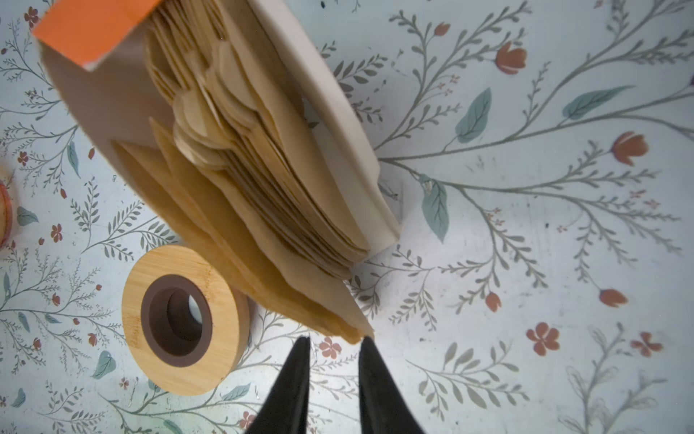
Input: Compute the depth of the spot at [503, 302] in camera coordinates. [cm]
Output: 14.3 centimetres from the camera.
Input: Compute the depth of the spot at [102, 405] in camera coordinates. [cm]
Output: 22.5 centimetres from the camera.
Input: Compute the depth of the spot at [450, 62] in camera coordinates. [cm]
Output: 14.6 centimetres from the camera.
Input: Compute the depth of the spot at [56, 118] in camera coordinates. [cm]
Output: 22.9 centimetres from the camera.
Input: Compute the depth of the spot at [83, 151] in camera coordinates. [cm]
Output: 22.2 centimetres from the camera.
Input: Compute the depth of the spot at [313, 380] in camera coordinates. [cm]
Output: 7.0 centimetres from the camera.
